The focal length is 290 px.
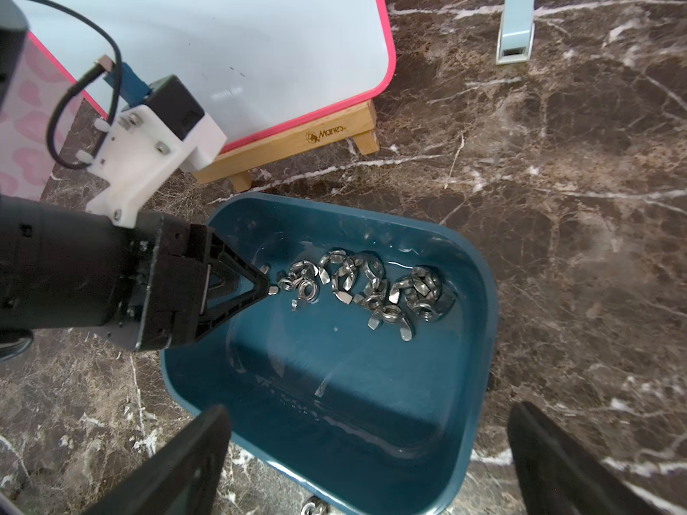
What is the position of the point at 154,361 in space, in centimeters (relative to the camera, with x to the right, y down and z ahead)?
(-21.1, 10.9, 34.0)

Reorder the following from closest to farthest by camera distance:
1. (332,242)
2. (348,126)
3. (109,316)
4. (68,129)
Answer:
(109,316)
(348,126)
(332,242)
(68,129)

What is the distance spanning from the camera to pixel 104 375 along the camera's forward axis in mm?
367

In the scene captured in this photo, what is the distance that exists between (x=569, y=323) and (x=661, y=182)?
115mm

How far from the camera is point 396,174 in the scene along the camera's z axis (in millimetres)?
276

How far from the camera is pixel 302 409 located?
0.247 meters

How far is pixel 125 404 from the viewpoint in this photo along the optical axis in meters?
0.341

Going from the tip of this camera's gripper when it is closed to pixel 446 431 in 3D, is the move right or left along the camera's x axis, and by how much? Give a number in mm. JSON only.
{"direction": "right", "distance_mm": 67}

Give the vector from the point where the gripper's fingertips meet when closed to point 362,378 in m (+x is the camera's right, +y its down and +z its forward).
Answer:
(0.009, 0.043, 0.144)

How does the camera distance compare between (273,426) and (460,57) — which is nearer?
(273,426)

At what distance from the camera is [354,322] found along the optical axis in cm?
25.3

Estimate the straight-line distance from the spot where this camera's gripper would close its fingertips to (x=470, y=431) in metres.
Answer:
0.087

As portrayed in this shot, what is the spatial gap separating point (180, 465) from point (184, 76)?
0.280 meters

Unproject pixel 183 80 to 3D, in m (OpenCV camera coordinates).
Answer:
(-0.136, -0.142, 0.258)

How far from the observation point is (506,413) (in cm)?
19.5

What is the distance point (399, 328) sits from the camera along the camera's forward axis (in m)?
0.236

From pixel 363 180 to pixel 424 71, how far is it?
0.408 feet

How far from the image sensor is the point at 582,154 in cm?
21.5

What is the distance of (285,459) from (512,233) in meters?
0.223

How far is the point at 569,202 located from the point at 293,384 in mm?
266

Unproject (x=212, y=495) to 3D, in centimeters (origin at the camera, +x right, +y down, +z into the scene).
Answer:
(-3.9, 6.7, 8.9)

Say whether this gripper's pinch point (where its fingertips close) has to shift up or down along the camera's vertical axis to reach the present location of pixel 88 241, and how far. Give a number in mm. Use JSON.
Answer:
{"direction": "up", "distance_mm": 58}

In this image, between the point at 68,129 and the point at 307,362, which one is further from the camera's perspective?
the point at 68,129

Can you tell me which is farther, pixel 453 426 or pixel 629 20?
pixel 629 20

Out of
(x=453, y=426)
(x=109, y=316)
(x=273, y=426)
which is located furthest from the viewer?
(x=273, y=426)

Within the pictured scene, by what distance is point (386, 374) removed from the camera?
23.2cm

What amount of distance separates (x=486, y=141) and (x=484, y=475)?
0.245m
